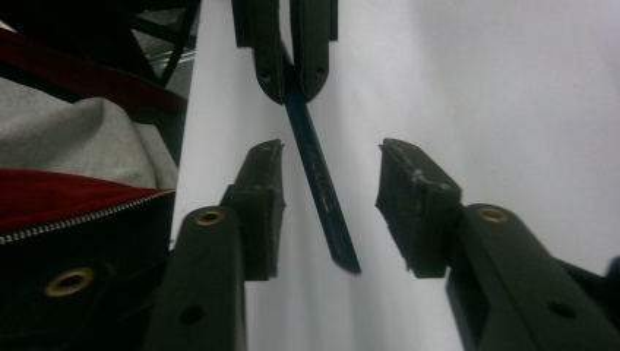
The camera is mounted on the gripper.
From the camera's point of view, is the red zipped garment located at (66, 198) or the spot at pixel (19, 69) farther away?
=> the spot at pixel (19, 69)
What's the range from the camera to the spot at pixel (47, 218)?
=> 17.0 centimeters
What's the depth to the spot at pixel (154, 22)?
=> 121.9 centimeters
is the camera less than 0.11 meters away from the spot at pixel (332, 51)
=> no
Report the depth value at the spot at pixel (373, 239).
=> 16.6 centimeters
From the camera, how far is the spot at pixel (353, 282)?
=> 15.9 centimeters
